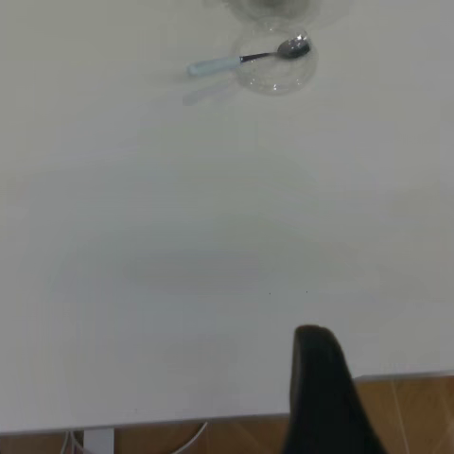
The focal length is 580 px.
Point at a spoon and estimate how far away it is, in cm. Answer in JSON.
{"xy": [295, 47], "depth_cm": 59.8}
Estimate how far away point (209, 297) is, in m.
0.485
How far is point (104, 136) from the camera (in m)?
0.555
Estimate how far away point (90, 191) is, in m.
0.530
